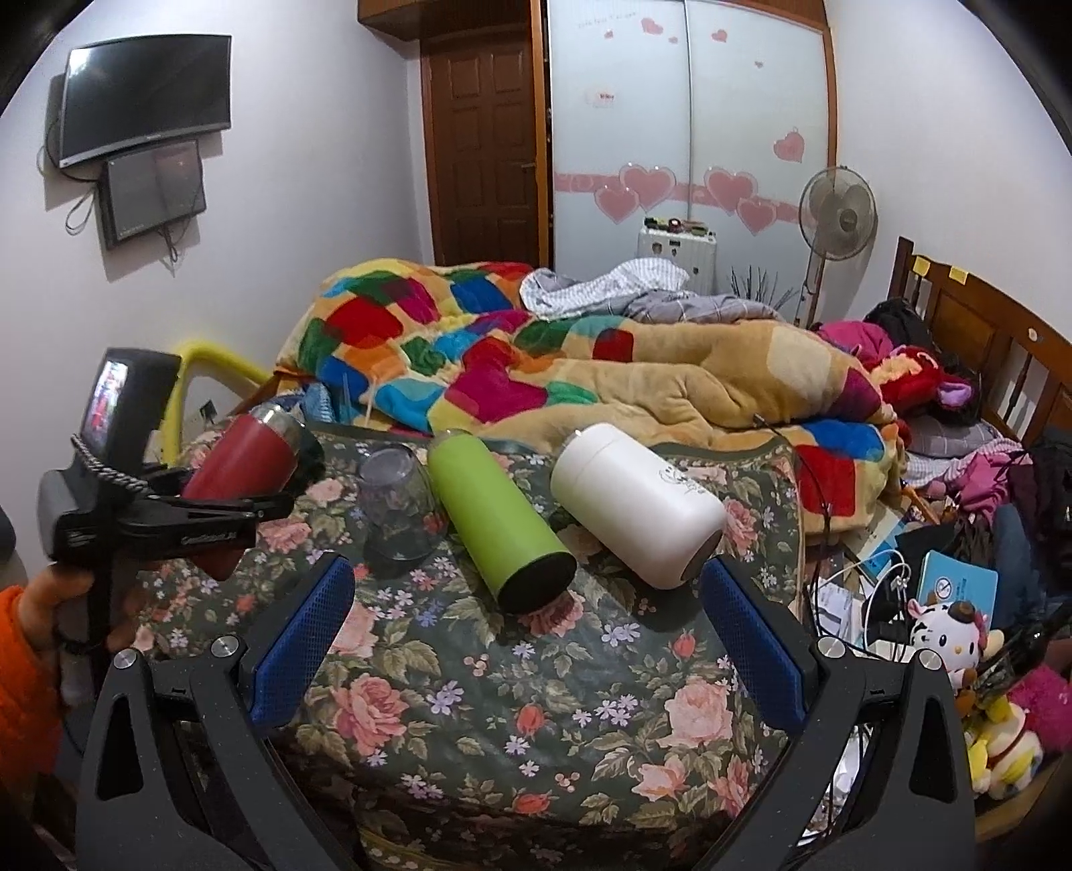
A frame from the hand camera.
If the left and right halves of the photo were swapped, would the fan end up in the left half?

yes

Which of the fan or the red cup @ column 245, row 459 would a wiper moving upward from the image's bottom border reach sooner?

the red cup

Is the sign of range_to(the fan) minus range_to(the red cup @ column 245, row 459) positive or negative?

positive

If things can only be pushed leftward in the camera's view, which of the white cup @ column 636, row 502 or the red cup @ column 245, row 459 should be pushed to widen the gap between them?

the red cup

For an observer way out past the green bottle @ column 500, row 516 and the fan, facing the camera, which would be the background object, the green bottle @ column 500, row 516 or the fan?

the green bottle

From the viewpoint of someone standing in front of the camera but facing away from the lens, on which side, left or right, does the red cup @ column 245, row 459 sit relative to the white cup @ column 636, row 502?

left

